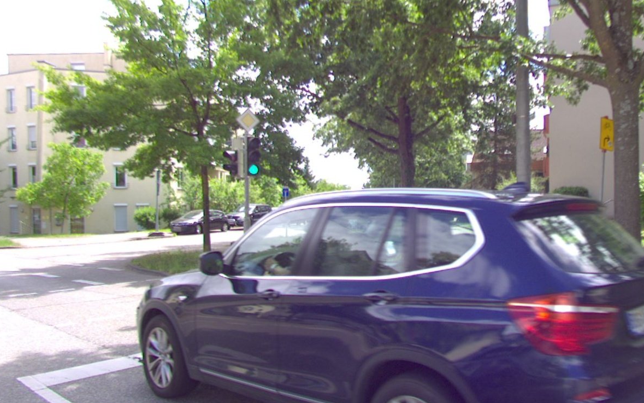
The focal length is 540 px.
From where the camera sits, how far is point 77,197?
36.5 m

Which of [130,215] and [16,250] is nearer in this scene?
[16,250]

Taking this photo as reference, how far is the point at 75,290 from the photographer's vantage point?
12795 millimetres

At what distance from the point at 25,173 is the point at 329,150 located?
23.0m

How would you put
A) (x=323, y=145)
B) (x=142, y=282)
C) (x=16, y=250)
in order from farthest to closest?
(x=323, y=145)
(x=16, y=250)
(x=142, y=282)

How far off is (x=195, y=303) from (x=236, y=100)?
8.63 meters

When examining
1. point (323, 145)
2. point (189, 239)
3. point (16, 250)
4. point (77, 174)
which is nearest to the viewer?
point (16, 250)

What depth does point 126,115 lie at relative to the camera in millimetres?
17043

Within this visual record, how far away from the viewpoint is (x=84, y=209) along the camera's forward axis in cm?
4377

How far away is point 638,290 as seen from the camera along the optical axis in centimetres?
303

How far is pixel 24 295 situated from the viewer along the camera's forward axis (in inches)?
485

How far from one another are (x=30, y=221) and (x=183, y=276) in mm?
35128

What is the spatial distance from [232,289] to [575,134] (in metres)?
20.7

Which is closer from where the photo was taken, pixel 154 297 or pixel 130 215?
pixel 154 297

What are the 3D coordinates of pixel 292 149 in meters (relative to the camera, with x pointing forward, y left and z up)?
(16.69, 0.84, 1.51)

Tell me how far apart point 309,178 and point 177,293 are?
7.84m

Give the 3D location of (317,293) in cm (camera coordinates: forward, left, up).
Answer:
(1010, 7, -166)

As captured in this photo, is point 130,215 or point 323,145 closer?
point 130,215

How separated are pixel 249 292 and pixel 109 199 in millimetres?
35875

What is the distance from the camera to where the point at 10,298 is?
1173cm

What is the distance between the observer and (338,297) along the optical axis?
9.63m

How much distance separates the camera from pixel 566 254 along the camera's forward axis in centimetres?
229

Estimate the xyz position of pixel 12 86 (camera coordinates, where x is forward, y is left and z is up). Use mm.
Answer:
(45189, 23487, 8558)
